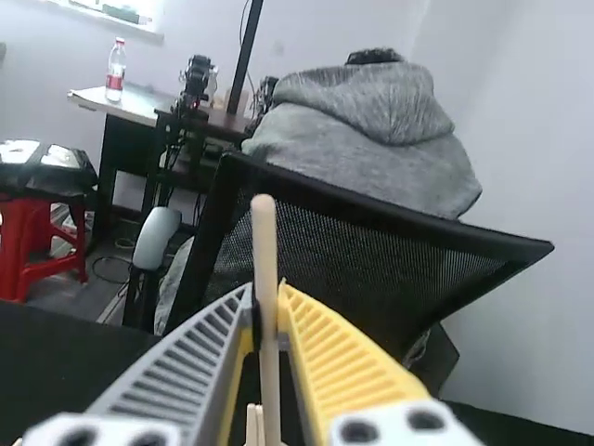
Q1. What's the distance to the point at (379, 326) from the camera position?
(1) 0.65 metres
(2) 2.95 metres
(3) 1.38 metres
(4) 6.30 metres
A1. (1)

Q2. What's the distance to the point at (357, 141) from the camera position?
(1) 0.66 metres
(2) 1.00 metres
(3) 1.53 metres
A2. (1)

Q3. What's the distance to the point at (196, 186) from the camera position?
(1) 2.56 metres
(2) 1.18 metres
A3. (2)

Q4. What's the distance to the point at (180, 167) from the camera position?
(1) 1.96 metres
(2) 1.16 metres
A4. (2)

